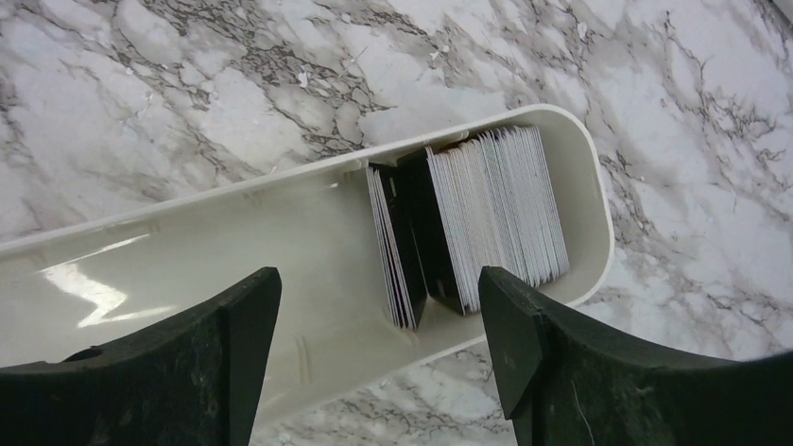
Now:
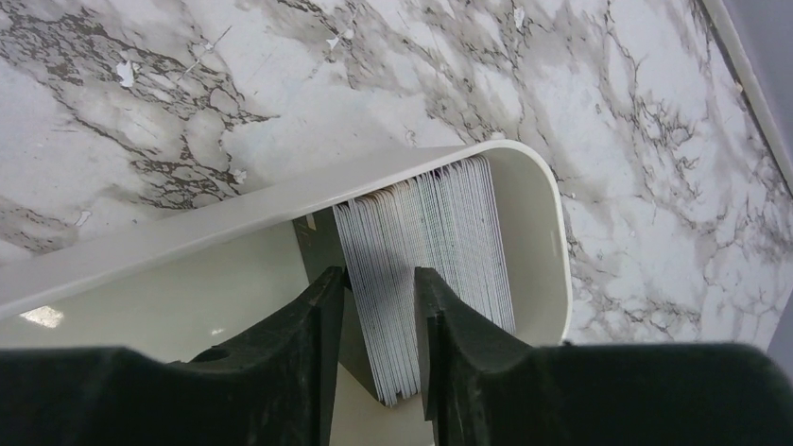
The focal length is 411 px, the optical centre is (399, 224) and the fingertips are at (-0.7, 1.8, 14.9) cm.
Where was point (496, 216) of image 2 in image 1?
[547, 174]
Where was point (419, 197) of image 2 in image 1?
[482, 153]
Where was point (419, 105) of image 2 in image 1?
[499, 99]
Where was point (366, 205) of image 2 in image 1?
[441, 157]
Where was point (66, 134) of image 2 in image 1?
[268, 117]
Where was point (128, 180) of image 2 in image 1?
[299, 147]
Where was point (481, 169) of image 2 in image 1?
[532, 135]
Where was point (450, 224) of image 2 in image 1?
[508, 176]
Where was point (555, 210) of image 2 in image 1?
[595, 170]
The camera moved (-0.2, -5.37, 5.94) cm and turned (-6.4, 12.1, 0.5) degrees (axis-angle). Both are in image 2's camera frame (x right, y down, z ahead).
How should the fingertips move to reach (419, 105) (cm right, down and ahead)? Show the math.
Match in image 1: (499, 99)
Lens distortion: small
With the camera's turn undone = (499, 99) rotated by (6.4, -12.1, -0.5) degrees = (411, 51)
Parallax in y = 51 − 105 = -54 px
Pixels from centre = 51 − 224 = -173 px
Depth = (focal length × move down − pixels from centre × move ahead) / parallax = (411 × (-5.37) − (-173) × 5.94) / (-54) = (-2207.07 − (-1027.62)) / (-54) = -1179.45 / (-54) = 21.8 cm
Right of the camera = (x − centre x) × depth / focal length = (419 − 399) × 21.8 / 411 = 1.1 cm
Down from the camera = (y − centre y) × depth / focal length = (105 − 224) × 21.8 / 411 = -6.3 cm
Offset = (right, down, depth) − fingertips = (1.1, -6.3, 21.8) − (-0.7, 1.8, 14.9) = (1.8, -8.1, 6.9) cm
If I closed now, would that point be between the fingertips? no
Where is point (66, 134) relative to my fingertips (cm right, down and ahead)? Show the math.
Match in image 1: (268, 117)
Lens distortion: small
With the camera's turn undone = (268, 117) rotated by (6.4, -12.1, -0.5) degrees = (155, 54)
Parallax in x = 155 − 66 = 89 px
Pixels from centre = 155 − 399 = -244 px
Depth = (focal length × move right − pixels from centre × move ahead) / parallax = (411 × (-0.2) − (-244) × 5.94) / 89 = (-82.2 − (-1449.36)) / 89 = 1367.16 / 89 = 15.4 cm
Right of the camera ≈ -12.7 cm
Down from the camera ≈ -3.4 cm
Offset = (right, down, depth) − fingertips = (-12.7, -3.4, 15.4) − (-0.7, 1.8, 14.9) = (-12.0, -5.2, 0.5) cm
If I closed now, would that point be between the fingertips? no
